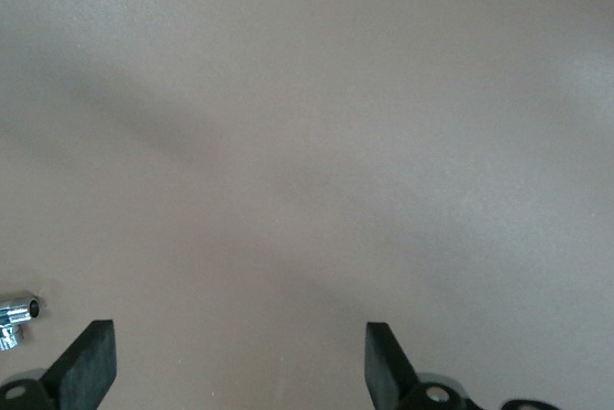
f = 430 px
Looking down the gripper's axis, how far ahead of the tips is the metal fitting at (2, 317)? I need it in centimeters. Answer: Approx. 16.4 centimetres
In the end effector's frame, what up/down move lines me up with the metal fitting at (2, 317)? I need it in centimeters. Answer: 5.8 centimetres down
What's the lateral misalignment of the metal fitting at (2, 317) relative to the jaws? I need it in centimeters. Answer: 19.8 centimetres to the left
